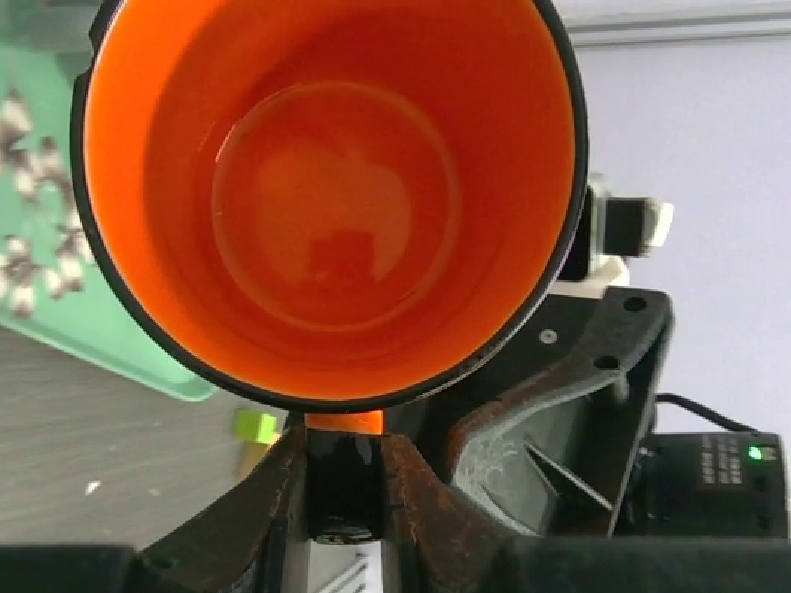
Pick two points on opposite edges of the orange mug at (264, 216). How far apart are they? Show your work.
True size ~ 9.1 cm
Edge pixels: (82, 216), (578, 216)
Size in the image = 578 - 82 = 496 px
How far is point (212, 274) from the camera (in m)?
0.157
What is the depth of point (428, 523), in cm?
8.6
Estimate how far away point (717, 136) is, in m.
0.748
